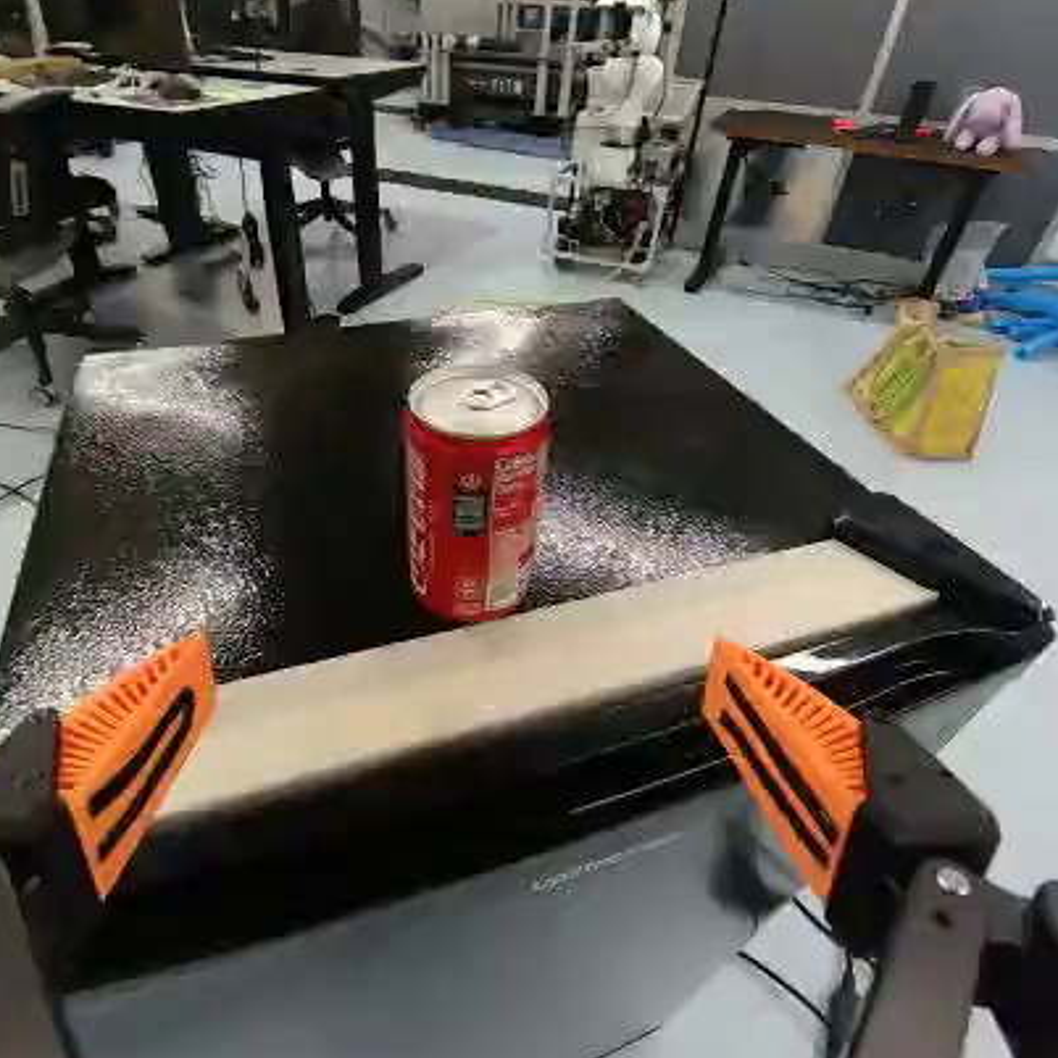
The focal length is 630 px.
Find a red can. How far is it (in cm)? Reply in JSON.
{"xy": [475, 422], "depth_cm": 23.2}
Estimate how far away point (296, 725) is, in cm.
25.4
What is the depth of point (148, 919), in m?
0.219
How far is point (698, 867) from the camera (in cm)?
33.2
